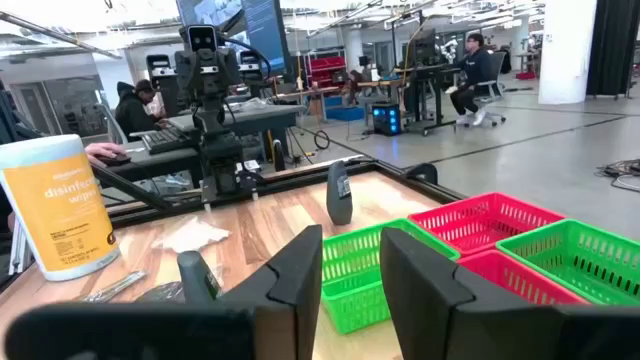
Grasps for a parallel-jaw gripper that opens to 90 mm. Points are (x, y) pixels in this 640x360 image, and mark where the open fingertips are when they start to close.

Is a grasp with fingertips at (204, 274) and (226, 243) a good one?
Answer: No

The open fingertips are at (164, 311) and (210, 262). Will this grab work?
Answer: Yes

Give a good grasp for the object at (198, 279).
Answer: [[174, 287], [223, 281]]

